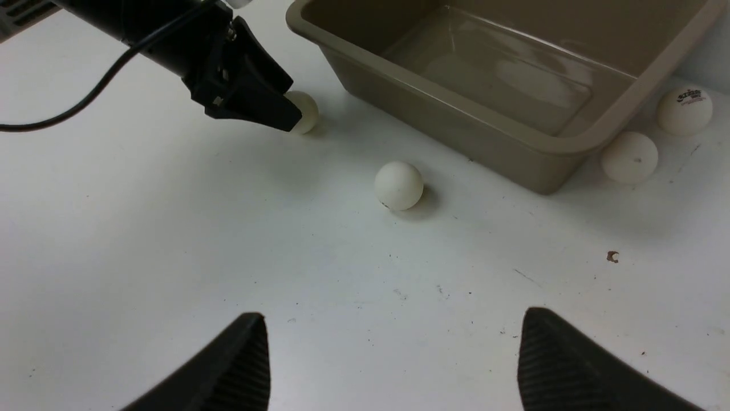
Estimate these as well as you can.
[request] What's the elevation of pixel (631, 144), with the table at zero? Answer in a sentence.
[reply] Pixel (631, 144) is 1.5 inches above the table.
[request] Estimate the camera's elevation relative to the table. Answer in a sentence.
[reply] The lens's height over the table is 13.5 inches.
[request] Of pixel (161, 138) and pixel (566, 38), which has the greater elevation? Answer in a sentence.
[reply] Of pixel (161, 138) and pixel (566, 38), pixel (566, 38) is higher.
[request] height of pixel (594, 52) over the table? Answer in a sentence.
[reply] Measured up from the table, pixel (594, 52) is at 0.6 inches.
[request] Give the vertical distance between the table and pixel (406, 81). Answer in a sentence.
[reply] Measured up from the table, pixel (406, 81) is at 3.7 inches.
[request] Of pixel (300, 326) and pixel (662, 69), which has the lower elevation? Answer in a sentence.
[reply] The one that's lower is pixel (300, 326).
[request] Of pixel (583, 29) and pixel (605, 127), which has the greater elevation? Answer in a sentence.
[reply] Of pixel (583, 29) and pixel (605, 127), pixel (605, 127) is higher.
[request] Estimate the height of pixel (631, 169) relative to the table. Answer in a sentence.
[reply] Pixel (631, 169) is 1.0 inches above the table.
